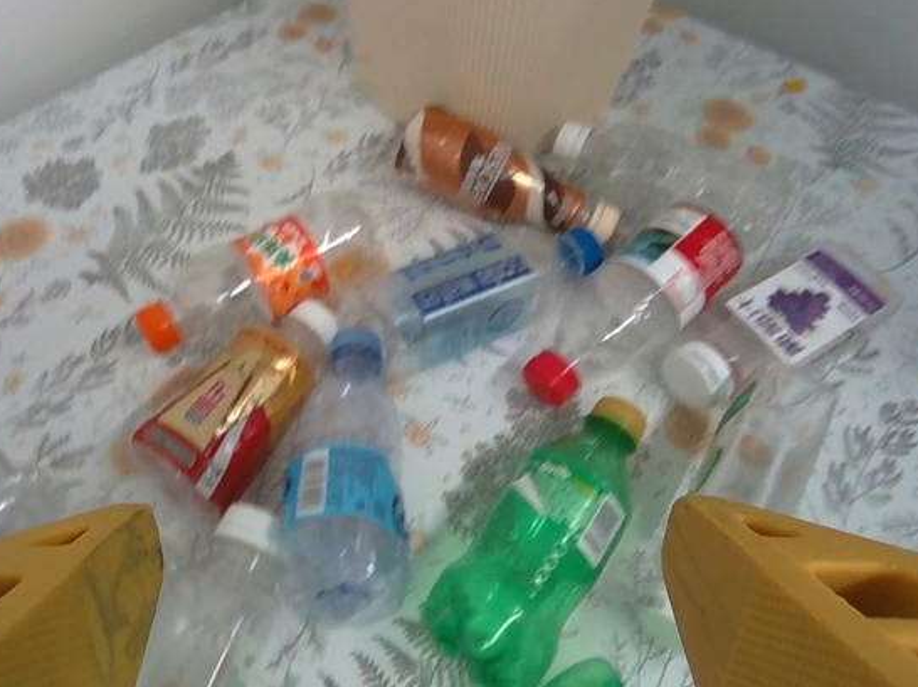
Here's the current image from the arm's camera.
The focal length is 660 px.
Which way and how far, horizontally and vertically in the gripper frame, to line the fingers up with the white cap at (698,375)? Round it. The in-plane displacement from the gripper axis to the white cap at (698,375) amounts to 17 cm to the right and 14 cm down.
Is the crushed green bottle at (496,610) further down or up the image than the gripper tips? The crushed green bottle at (496,610) is further down in the image.
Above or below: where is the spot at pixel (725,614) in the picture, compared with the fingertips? In the picture, the spot at pixel (725,614) is below the fingertips.
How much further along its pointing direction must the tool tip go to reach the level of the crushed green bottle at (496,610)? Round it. The crushed green bottle at (496,610) is 13 cm ahead.
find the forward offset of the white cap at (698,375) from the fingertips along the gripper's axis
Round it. It's 26 cm.
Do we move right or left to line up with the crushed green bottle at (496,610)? Right, as far as I can tell.
